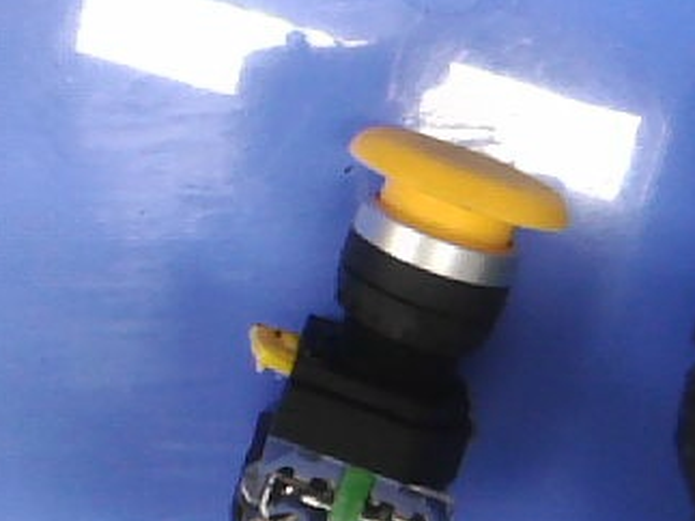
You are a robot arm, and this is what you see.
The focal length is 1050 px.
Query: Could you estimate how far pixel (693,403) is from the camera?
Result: around 10.7 centimeters
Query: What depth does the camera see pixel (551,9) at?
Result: around 19.3 centimeters
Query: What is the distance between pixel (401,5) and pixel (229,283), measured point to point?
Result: around 6.2 centimeters
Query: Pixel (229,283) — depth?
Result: around 20.3 centimeters
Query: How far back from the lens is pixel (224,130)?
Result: around 19.9 centimeters
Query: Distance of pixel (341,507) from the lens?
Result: around 18.1 centimeters
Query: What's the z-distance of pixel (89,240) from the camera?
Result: around 20.2 centimeters
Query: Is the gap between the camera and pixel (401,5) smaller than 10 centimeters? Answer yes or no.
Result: no
